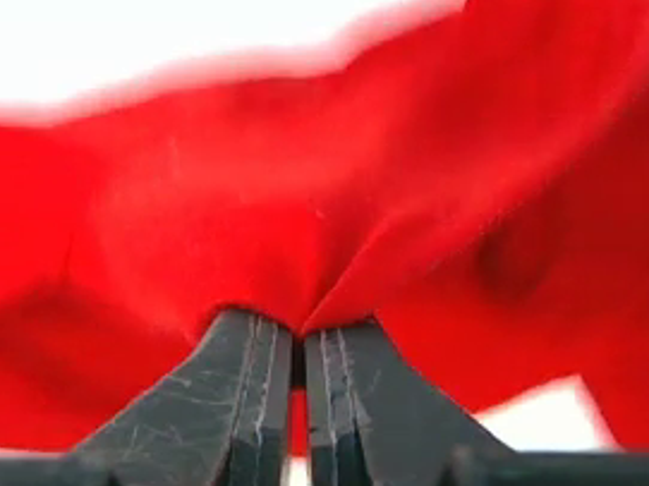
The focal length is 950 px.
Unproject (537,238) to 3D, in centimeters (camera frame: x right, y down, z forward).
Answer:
(8.7, -0.2, 39.0)

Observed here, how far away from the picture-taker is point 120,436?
8.5 cm

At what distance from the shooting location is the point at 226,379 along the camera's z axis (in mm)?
100

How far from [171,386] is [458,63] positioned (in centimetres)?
33.1

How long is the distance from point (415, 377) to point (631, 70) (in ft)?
1.02

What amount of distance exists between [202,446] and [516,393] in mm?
357

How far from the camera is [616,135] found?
383mm

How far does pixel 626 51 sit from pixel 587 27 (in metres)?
0.02

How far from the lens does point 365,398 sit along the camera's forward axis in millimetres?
95

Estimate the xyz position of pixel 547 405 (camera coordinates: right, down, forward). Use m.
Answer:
(0.097, 0.071, 0.422)

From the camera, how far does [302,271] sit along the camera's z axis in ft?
0.43

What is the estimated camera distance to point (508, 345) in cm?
41.8

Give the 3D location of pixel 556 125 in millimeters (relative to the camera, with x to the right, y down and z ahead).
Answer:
(94, -48, 383)

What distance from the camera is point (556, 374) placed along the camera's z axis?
0.42m

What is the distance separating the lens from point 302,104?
0.44 m

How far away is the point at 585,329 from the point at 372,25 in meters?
0.17

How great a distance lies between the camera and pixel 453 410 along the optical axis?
3.66 inches
